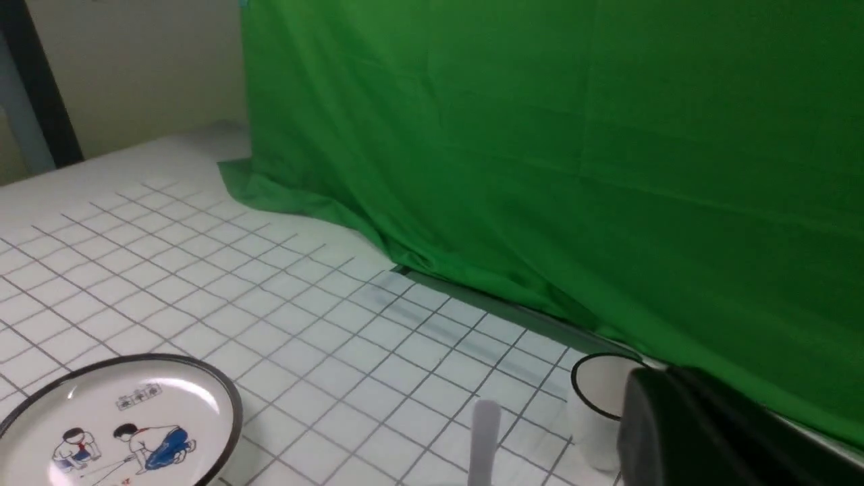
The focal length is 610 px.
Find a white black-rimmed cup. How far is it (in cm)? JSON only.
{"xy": [601, 370], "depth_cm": 54.0}
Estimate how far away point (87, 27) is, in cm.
109.3
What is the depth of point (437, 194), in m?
0.746
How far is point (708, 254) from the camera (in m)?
0.578
